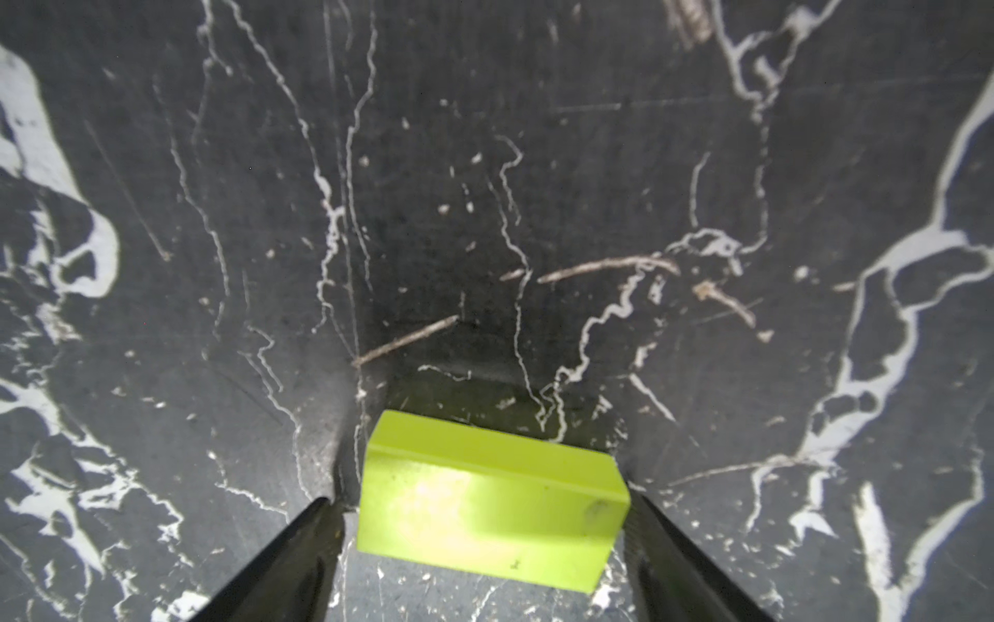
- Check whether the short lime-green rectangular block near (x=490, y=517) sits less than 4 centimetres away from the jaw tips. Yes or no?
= Yes
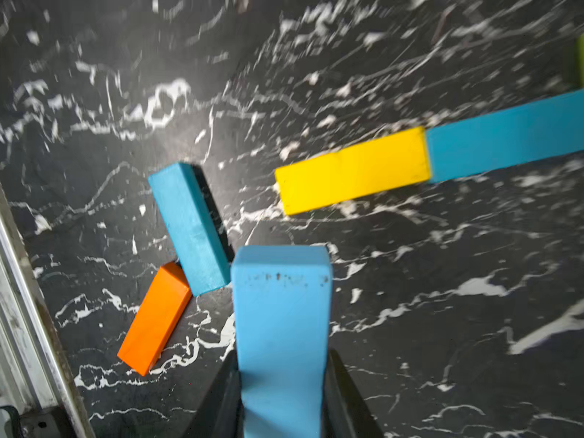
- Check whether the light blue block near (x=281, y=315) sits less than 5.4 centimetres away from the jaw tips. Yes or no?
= Yes
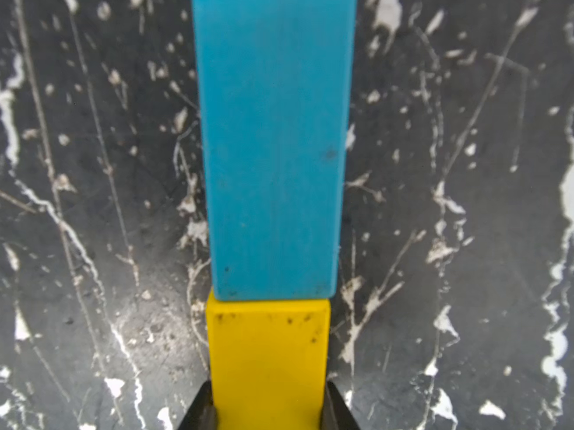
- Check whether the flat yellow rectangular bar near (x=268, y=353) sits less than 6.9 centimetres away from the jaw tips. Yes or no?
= Yes
